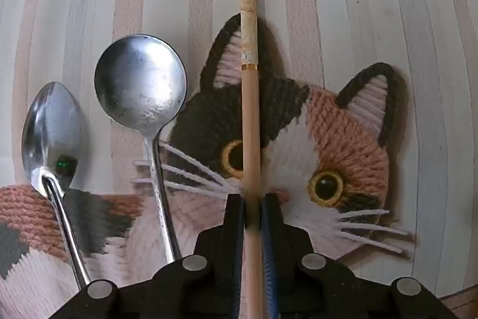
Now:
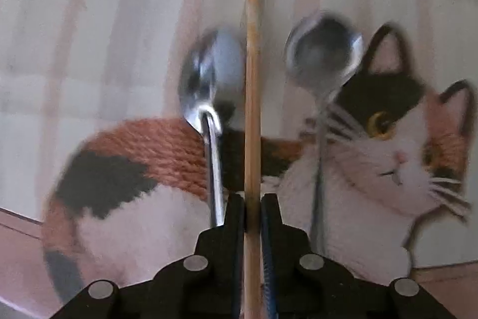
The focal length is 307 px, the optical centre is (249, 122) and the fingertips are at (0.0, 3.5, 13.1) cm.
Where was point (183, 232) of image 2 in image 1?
[59, 290]
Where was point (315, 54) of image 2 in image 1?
[130, 86]
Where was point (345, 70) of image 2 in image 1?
[172, 97]
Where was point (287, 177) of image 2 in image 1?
[133, 236]
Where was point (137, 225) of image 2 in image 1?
[28, 283]
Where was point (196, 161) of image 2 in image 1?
[49, 225]
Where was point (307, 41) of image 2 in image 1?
[114, 73]
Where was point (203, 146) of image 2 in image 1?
[52, 209]
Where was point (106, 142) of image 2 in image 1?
out of view
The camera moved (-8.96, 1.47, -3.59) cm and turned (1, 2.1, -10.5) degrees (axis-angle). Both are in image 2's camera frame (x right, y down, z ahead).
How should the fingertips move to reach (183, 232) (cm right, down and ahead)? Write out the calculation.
Match in image 1: (59, 290)
Lens distortion: too large to triangulate
Depth by eye ≈ 15.9 cm
Right of the camera ≈ -3.7 cm
Down from the camera ≈ 6.0 cm
Offset = (right, down, depth) - fingertips = (-3.7, 6.0, 15.9) - (0.0, 3.5, 13.1) = (-3.7, 2.5, 2.8) cm
Between the fingers? no
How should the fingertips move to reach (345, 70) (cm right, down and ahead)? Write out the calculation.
Match in image 1: (172, 97)
Lens distortion: small
Corrected for the turn = (172, 97) rotated by (-1, -2.1, 10.5) degrees = (166, 87)
Shift in x = 166 - 345 = -179 px
Pixels from centre = 166 - 249 = -83 px
Depth = (focal length × move right - pixels from centre × move ahead) / shift = (307 × (-8.96) - (-83) × (-3.59)) / (-179) = (-2750.72 - 297.97) / (-179) = -3048.69 / (-179) = 17.0 cm
Right of the camera ≈ 5.6 cm
Down from the camera ≈ -3.0 cm
Offset = (right, down, depth) - fingertips = (5.6, -3.0, 17.0) - (0.0, 3.5, 13.1) = (5.6, -6.5, 3.9) cm
Between the fingers? no
